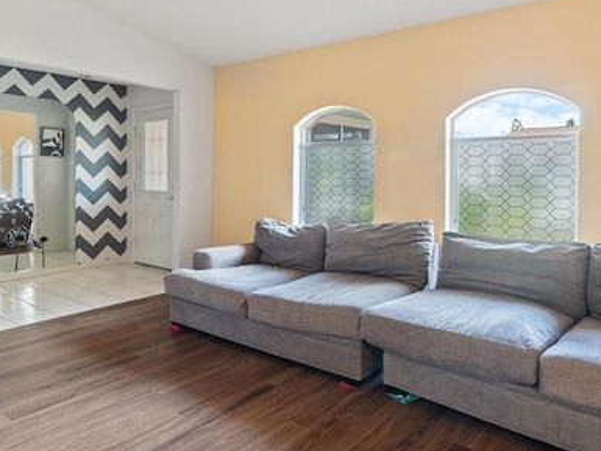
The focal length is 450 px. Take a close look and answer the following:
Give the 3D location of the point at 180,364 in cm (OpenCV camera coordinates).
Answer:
(-76, 88, 312)

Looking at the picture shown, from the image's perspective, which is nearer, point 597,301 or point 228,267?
point 597,301

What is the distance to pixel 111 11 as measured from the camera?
4.27m

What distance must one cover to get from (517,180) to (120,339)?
3.18m

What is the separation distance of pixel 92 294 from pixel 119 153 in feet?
7.40

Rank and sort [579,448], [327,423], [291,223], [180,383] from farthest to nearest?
1. [291,223]
2. [180,383]
3. [327,423]
4. [579,448]

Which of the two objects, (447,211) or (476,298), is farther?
(447,211)

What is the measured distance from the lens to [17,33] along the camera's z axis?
3.77 m

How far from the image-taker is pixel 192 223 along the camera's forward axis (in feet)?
17.5

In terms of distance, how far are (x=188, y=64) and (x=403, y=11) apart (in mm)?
2639

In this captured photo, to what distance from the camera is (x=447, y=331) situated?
2.27 meters

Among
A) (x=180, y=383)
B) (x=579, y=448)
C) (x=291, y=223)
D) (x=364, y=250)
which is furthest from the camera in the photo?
(x=291, y=223)

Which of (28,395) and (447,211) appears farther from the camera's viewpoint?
(447,211)

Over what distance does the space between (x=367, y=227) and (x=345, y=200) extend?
0.77 meters

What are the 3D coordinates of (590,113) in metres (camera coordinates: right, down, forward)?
(1.95, -0.76, 2.85)

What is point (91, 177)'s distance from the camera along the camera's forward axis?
6.11 m

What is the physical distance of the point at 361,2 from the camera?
3.36 meters

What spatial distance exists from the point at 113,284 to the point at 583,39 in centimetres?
498

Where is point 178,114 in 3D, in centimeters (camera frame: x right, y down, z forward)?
(-133, -124, 504)

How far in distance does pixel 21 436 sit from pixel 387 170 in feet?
9.66

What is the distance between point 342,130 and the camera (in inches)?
170

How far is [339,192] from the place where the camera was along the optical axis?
437cm

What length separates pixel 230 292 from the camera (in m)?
3.22
